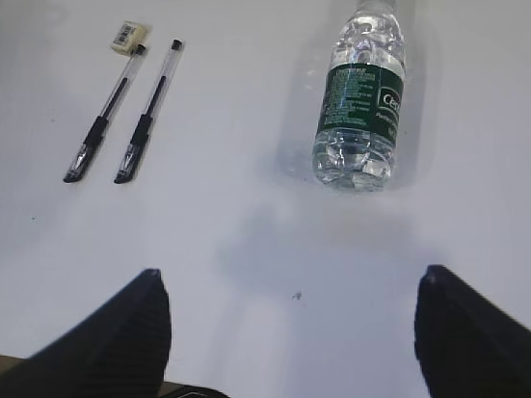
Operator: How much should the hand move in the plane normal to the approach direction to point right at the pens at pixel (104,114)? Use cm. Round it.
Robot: Go 17 centimetres to the left and 5 centimetres down.
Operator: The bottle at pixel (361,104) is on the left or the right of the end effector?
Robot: Pretty sure it's right.
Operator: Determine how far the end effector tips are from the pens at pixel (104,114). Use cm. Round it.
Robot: Estimated at 39 centimetres.
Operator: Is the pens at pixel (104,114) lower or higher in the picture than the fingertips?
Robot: The pens at pixel (104,114) is higher in the picture.
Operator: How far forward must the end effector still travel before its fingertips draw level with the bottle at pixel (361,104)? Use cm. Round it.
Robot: 23 centimetres from the fingertips.
